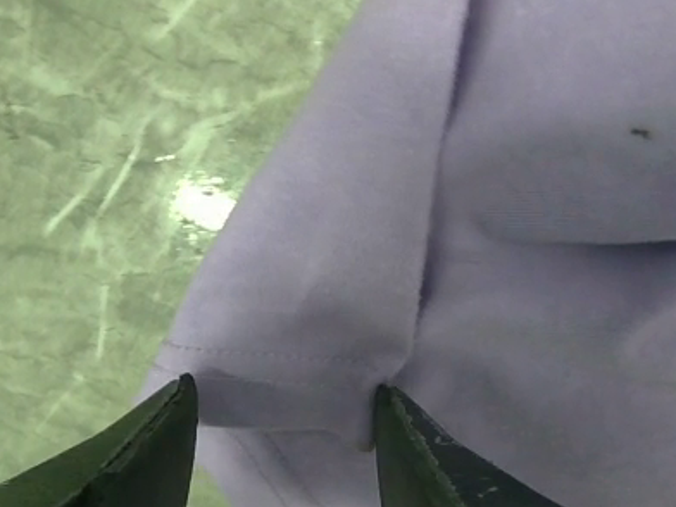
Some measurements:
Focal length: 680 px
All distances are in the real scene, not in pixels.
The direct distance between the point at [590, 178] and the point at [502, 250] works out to 0.022 m.
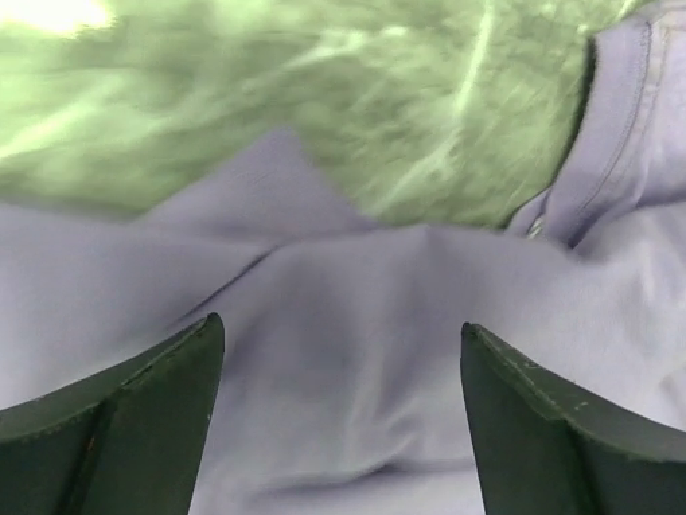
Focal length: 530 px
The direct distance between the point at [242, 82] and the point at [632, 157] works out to 0.166 m.
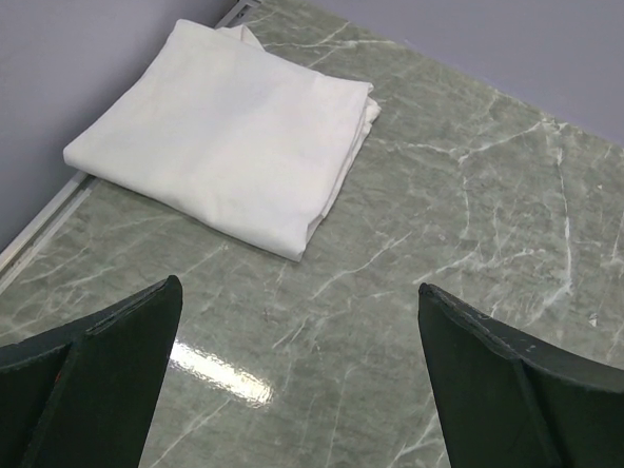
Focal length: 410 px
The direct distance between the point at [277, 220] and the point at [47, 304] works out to 0.197 m.
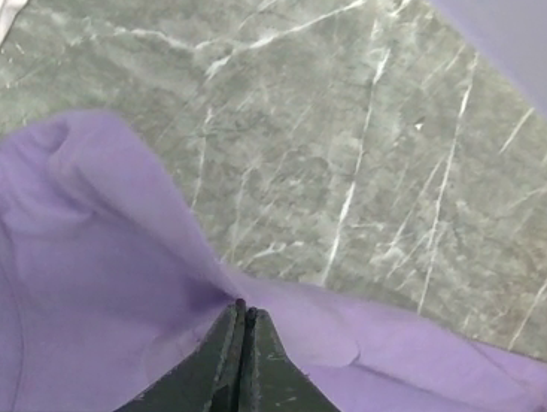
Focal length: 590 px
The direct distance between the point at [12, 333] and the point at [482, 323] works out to 0.411 m.
